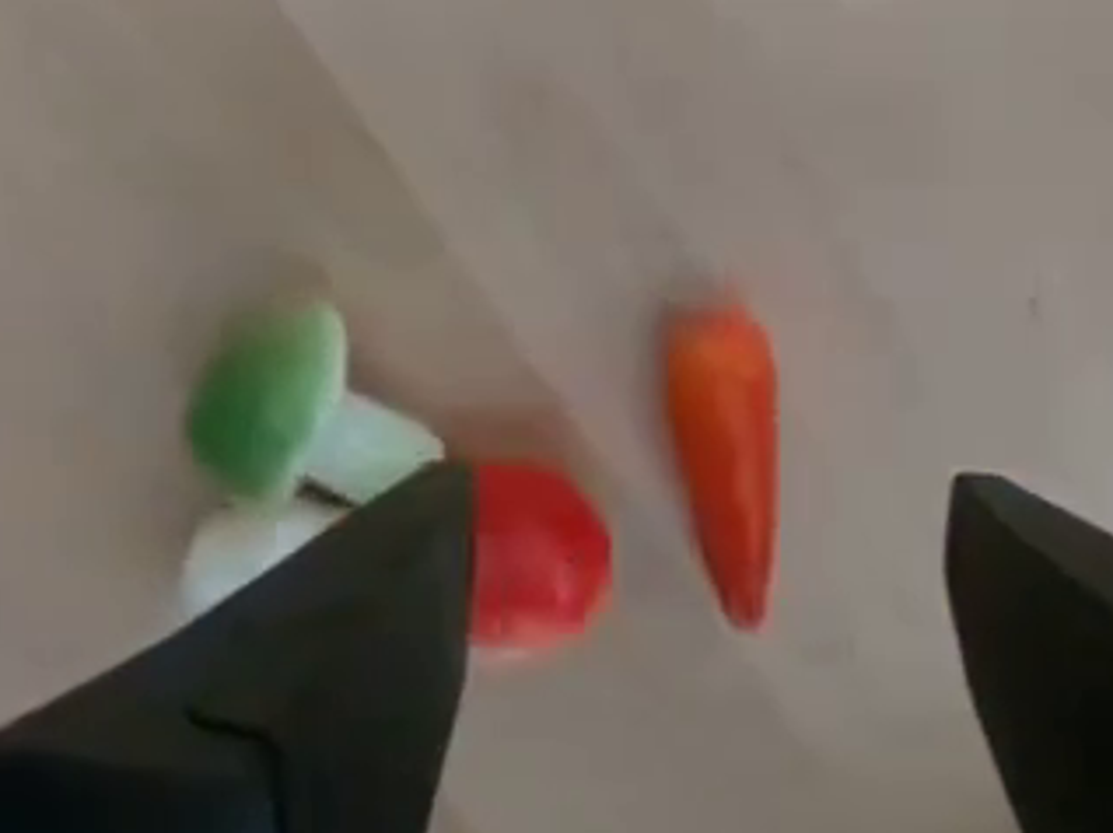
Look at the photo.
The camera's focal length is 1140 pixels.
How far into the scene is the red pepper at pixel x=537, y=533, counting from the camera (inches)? 6.2in
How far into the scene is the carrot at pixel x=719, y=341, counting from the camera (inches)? 6.3in
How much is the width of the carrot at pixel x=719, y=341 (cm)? 1.4cm
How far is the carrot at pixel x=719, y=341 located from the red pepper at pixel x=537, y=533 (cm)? 3.7cm
